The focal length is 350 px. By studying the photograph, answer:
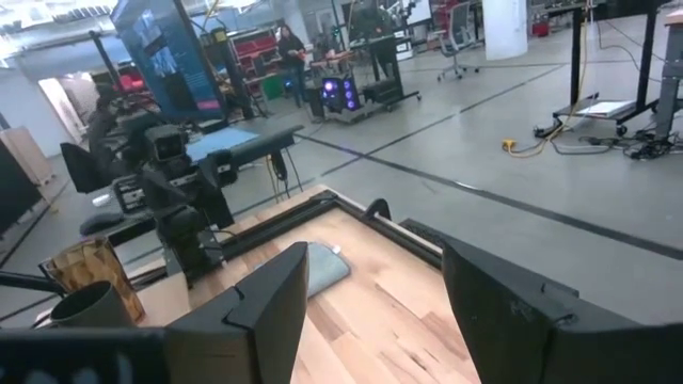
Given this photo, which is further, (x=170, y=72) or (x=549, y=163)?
(x=549, y=163)

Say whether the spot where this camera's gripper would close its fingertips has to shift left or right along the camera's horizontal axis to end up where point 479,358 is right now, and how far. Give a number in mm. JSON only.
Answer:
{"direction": "right", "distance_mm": 23}

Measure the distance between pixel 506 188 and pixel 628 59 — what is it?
287.4 centimetres

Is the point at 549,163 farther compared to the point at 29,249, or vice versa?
the point at 29,249

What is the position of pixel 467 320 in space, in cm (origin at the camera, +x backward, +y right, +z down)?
(-9.0, 3.3, 3.3)

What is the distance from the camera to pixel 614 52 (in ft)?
13.656

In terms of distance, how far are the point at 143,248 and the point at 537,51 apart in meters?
5.992

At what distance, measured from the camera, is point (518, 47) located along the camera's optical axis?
16.887 feet

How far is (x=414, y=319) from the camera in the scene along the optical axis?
1.708 feet

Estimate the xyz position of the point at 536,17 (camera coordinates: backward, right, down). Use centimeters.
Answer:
(-542.1, 306.1, -278.3)

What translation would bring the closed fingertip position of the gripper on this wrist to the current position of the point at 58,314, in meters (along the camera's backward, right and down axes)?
(-0.346, -0.388, 0.142)

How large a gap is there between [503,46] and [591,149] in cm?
329.0

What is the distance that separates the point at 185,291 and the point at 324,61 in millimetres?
4815

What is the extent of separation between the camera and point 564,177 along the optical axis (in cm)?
238.0

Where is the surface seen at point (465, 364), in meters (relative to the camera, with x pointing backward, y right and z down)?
(-0.437, 0.156, 0.217)

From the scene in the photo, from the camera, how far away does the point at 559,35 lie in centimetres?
577.7

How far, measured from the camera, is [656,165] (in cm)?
220.9

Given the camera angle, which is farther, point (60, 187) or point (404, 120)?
point (60, 187)

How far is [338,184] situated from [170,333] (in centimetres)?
314.7

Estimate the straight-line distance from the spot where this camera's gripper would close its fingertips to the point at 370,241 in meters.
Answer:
0.632

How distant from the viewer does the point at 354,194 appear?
115.87 inches

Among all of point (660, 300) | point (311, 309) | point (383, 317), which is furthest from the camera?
point (660, 300)

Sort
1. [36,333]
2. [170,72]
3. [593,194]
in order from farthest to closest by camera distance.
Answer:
[593,194], [170,72], [36,333]

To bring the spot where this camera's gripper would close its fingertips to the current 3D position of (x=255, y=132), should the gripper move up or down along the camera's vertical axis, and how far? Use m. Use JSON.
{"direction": "up", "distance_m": 0.244}

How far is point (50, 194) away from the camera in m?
4.672

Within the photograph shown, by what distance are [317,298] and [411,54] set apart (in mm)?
6341

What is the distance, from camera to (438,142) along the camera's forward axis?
11.393 ft
